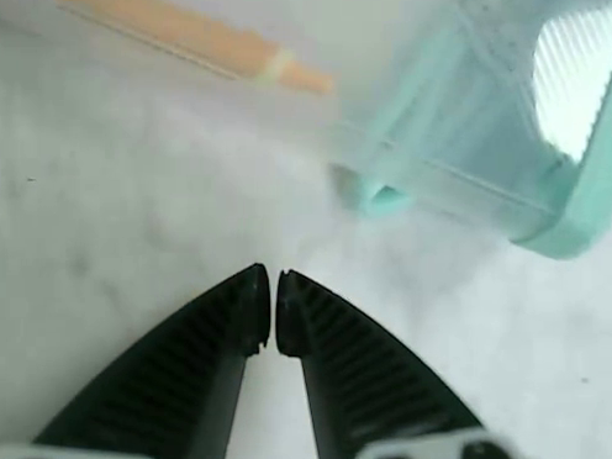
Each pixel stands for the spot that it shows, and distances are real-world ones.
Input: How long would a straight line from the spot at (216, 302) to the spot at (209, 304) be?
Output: around 0.2 centimeters
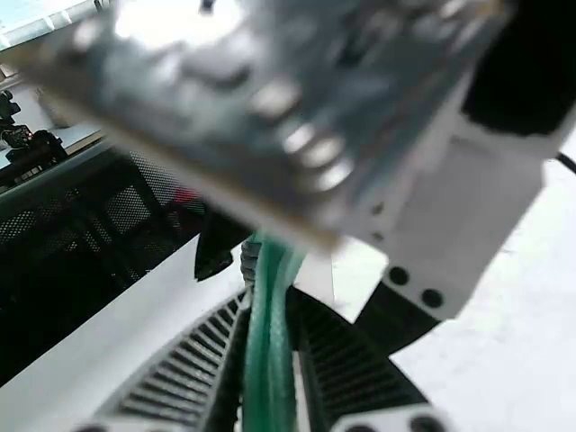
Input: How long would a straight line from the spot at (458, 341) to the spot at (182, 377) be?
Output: around 32.2 centimeters
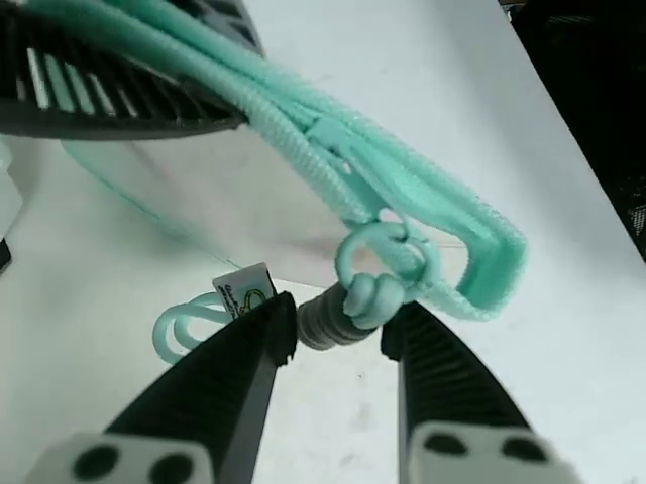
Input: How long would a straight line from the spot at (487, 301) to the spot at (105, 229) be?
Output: around 24.1 centimeters
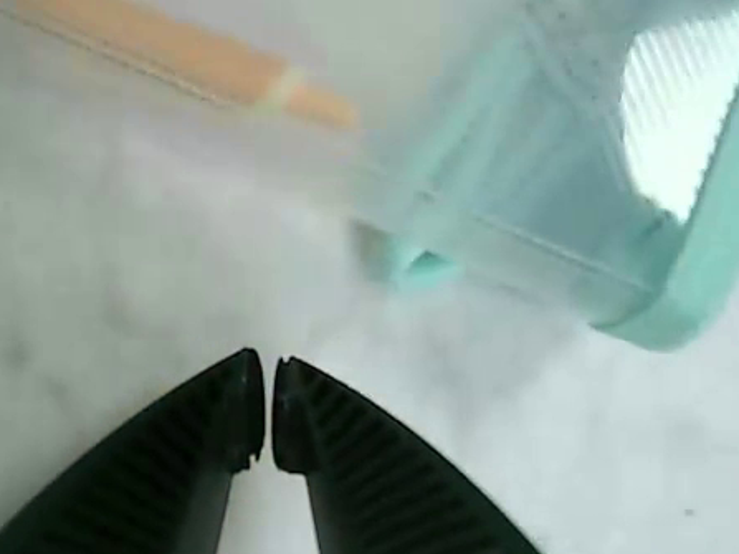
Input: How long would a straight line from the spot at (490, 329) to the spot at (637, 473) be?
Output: around 5.1 centimeters
